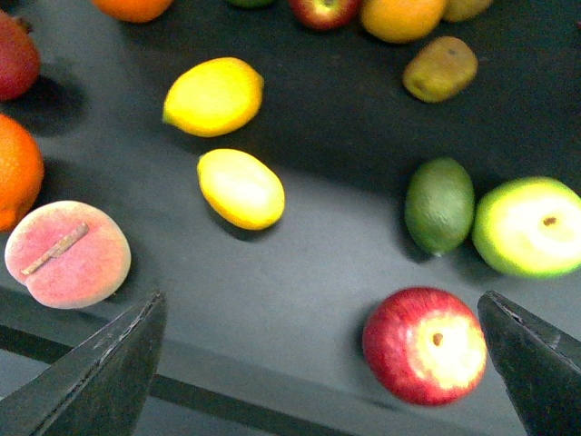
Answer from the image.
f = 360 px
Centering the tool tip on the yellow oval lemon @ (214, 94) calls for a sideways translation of 7.3 cm to the left.
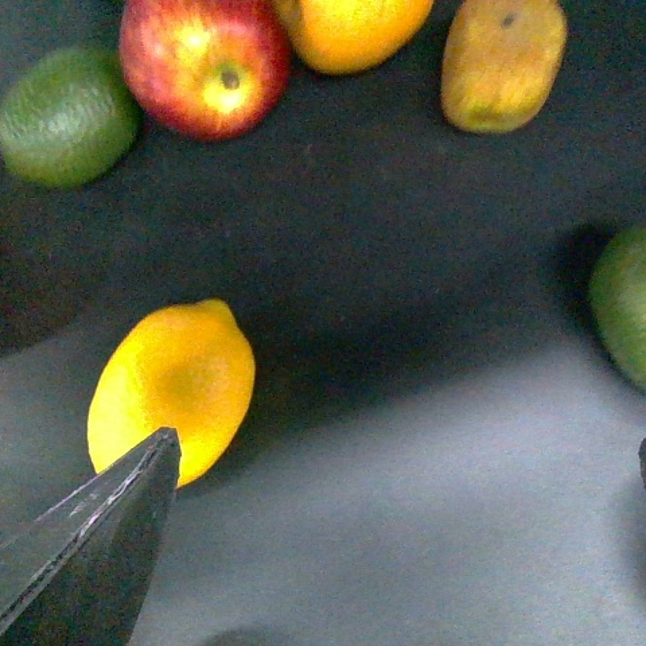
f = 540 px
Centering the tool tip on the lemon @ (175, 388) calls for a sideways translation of 8.3 cm to the left.
